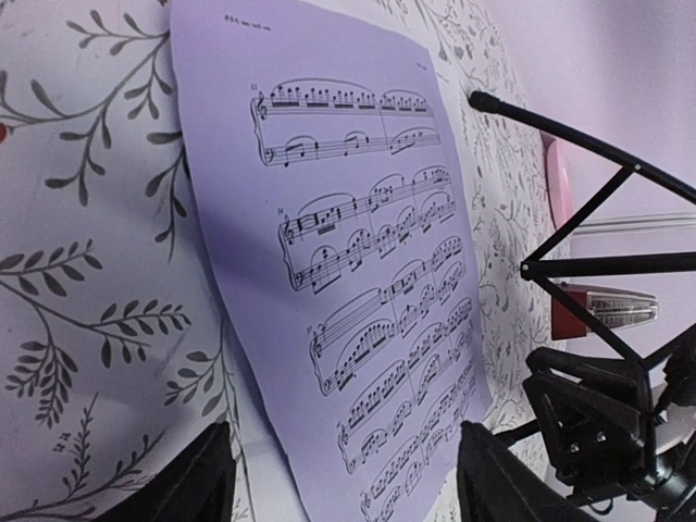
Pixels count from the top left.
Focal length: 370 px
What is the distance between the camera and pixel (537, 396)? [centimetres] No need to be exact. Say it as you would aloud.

twenty centimetres

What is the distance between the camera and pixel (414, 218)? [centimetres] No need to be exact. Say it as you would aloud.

twenty-one centimetres

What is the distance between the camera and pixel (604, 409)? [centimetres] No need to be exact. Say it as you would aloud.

seventeen centimetres

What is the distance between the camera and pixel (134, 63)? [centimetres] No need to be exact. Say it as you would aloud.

nine centimetres

